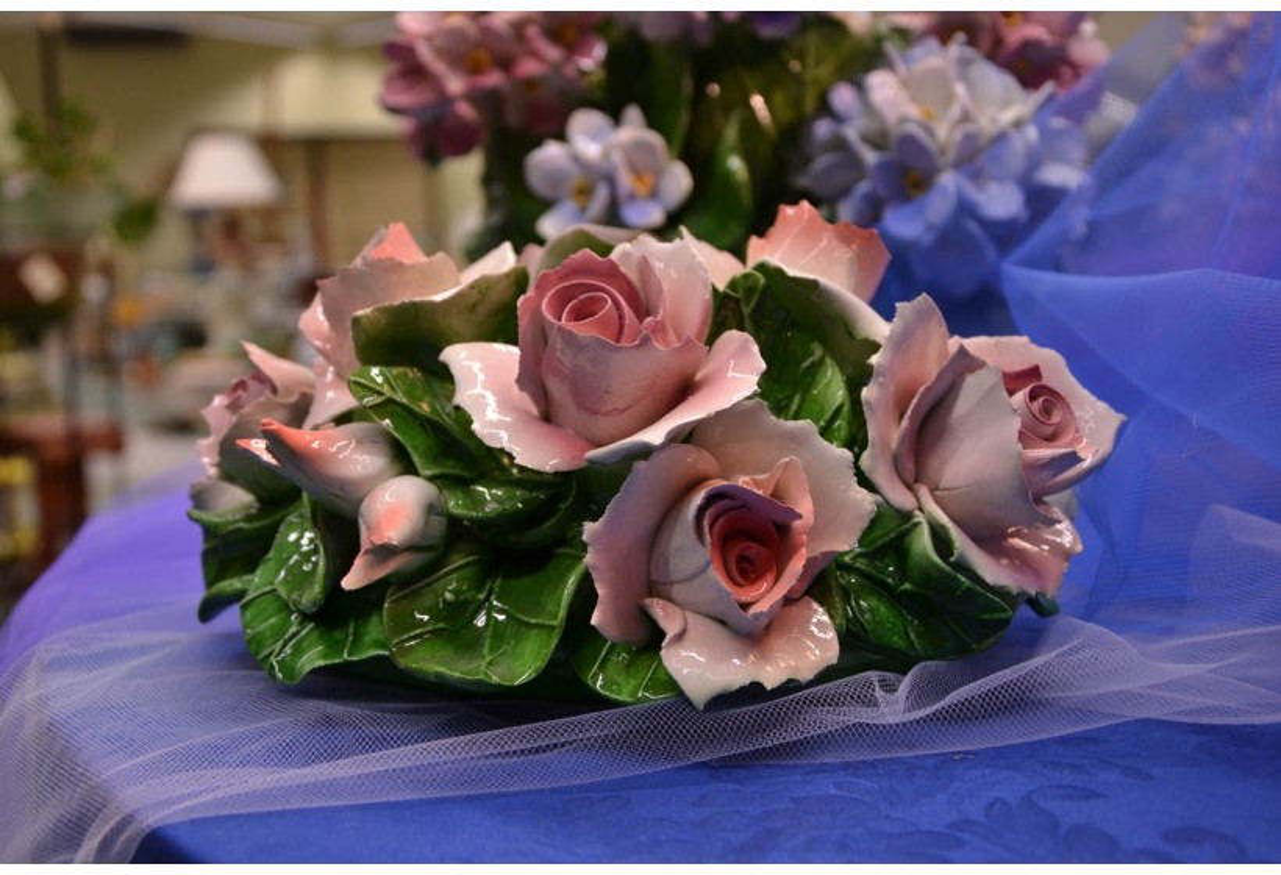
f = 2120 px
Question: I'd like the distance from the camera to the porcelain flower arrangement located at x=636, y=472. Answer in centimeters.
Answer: About 56.6 centimetres.

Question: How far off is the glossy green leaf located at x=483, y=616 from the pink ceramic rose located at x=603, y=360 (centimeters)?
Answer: About 8.8 centimetres.

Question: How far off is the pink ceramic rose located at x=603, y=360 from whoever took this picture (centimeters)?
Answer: About 56.7 centimetres.

